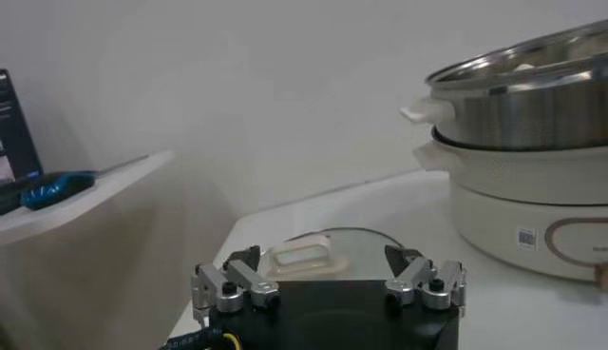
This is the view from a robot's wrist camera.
Query: Camera distance of the cover at <370, 252>? Answer in centimeters.
Result: about 46.2 cm
Query: Work out how far point <302, 51> is from the camera's viewpoint. Answer in centimeters.
Result: about 64.5 cm
Query: In three-dimensional space, how far apart are point <338, 24> and the cover at <370, 252>? Answer in centimeters.
Result: about 44.9 cm
